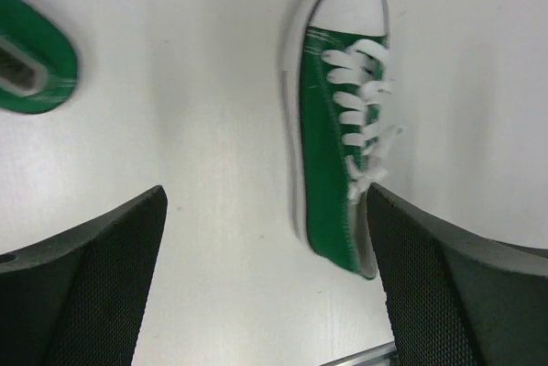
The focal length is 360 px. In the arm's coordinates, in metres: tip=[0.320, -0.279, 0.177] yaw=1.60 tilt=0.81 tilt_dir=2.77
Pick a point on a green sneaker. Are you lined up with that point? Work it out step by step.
Green sneaker: pixel (336, 49)
Spot straight below the gripper: (192, 142)
Error right in the picture ~ 0.111 m
Error up in the picture ~ 0.076 m
Picture right, in the arm's axes = (cos(yaw), sin(yaw)) = (cos(1.60), sin(1.60)) = (-0.029, 1.000)
Picture up, in the arm's axes = (-sin(yaw), cos(yaw)) = (-1.000, -0.029)
Move = error right * picture right + error up * picture up = 0.111 * (-0.029, 1.000) + 0.076 * (-1.000, -0.029) = (-0.079, 0.109) m
Goal = tip + move = (0.320, -0.279) + (-0.079, 0.109) = (0.241, -0.170) m
Length of the move = sqrt((-0.079)**2 + 0.109**2) = 0.135 m
Lined up (within 0.02 m)? 0.135 >= 0.02, so no
